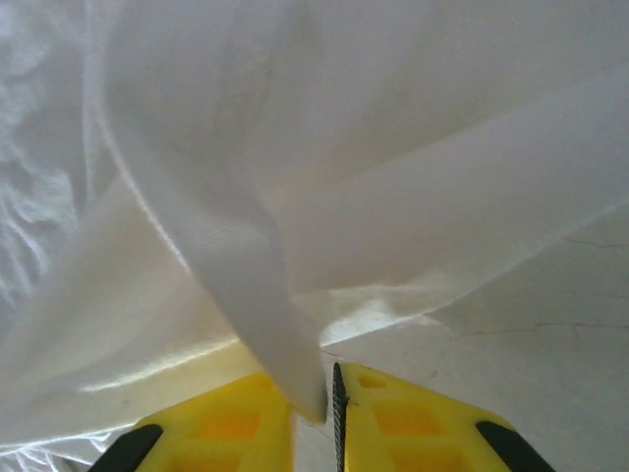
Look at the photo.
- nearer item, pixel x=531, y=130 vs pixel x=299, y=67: Pixel x=531, y=130.
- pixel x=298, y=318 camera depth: 12.0 centimeters.
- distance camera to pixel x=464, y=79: 8.2 centimeters.
